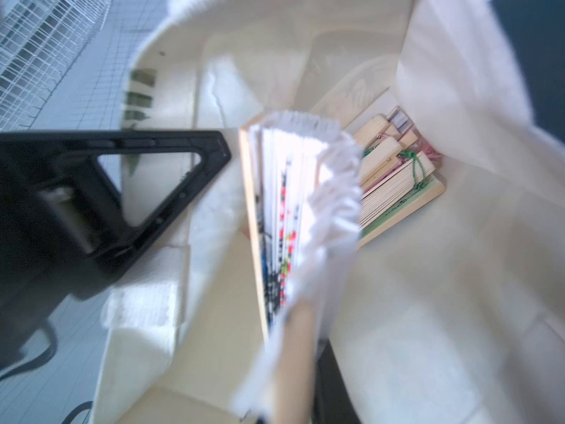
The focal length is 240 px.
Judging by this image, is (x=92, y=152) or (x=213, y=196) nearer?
(x=92, y=152)

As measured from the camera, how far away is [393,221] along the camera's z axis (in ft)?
0.818

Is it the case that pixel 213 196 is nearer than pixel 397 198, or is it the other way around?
pixel 213 196

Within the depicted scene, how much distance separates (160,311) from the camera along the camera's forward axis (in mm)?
138

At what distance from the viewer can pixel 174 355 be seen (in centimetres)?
15.2

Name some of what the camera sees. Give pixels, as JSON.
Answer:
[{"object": "folding fan", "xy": [287, 221]}]

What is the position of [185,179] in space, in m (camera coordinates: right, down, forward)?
(-0.048, -0.016, 0.124)

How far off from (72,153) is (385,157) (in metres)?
0.244

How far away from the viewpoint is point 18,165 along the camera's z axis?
3.62 inches

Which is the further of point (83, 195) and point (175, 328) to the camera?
point (175, 328)

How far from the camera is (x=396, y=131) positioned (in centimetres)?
24.2

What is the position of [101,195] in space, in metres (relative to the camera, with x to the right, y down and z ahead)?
(-0.080, -0.007, 0.111)

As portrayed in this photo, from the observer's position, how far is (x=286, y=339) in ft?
0.216

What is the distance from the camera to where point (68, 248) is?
102 mm

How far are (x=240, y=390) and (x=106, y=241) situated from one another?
0.410 ft

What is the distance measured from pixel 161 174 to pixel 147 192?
11mm

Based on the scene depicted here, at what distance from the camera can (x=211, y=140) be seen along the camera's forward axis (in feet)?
0.403

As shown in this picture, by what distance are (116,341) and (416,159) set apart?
27.4cm
